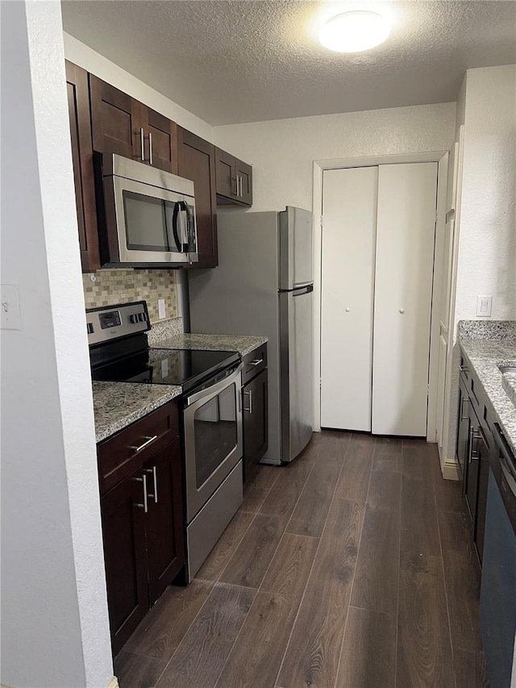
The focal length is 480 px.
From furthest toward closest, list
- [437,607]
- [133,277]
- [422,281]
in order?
[422,281] > [133,277] > [437,607]

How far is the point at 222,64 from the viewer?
8.24 feet

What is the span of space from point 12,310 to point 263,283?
1.99 m

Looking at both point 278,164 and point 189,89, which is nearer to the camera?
point 189,89

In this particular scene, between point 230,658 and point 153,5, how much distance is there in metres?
2.49

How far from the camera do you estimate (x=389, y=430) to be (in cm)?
378

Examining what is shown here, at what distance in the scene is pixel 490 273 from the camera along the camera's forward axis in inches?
111

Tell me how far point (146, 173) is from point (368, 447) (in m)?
2.50

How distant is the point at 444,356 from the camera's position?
10.3 ft

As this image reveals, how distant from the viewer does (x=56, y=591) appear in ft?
4.55

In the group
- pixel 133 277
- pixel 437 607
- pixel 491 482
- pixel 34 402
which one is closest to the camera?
pixel 34 402

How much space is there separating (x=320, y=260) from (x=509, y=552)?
2.76 meters

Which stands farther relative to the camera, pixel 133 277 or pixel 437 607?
pixel 133 277

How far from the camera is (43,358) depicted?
1.26 meters

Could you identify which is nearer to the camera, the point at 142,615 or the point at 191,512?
the point at 142,615

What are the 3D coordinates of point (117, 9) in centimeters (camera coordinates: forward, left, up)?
(195, 57, 135)

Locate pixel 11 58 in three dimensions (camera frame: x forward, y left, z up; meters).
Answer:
(1.14, 0.58, 0.67)

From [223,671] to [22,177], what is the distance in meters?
1.67

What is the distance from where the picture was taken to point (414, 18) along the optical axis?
2.06 m

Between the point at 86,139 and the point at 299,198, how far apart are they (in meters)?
2.09

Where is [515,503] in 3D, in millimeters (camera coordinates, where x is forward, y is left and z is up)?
(1277, -680, -422)

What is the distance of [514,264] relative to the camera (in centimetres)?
278

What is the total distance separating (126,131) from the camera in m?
2.09
